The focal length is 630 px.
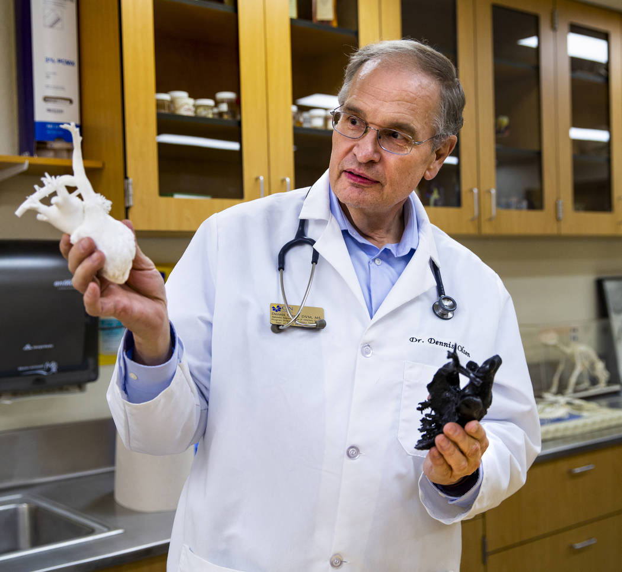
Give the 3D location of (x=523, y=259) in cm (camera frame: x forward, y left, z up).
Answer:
(296, -99, 12)

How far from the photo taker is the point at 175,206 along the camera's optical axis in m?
1.70

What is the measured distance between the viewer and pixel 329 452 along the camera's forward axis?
107 cm

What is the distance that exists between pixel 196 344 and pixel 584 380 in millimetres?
2207

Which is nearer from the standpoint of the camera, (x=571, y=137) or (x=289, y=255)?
(x=289, y=255)

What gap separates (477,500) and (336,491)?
0.80ft

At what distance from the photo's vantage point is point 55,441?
6.08 ft

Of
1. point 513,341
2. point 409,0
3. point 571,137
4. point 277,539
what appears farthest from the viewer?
point 571,137

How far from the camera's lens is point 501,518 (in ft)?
6.69

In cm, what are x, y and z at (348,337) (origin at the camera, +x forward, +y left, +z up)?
(112, -7, -9)

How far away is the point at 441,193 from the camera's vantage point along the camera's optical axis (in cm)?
225

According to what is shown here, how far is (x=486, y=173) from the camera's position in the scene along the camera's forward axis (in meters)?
2.35

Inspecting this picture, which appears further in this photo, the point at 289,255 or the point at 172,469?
the point at 172,469

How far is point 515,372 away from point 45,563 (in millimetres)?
1023

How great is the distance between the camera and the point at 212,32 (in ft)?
5.89

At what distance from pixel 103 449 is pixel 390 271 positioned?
1.18 meters

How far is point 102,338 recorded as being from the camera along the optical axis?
1.94 metres

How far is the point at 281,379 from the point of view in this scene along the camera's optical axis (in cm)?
108

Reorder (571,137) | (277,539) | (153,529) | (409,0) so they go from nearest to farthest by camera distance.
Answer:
(277,539)
(153,529)
(409,0)
(571,137)

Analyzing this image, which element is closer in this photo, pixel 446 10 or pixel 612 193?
pixel 446 10

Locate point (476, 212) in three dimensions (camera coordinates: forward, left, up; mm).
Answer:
(2318, -606, 268)

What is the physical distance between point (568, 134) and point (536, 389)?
1.07m

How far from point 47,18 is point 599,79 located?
2.24m
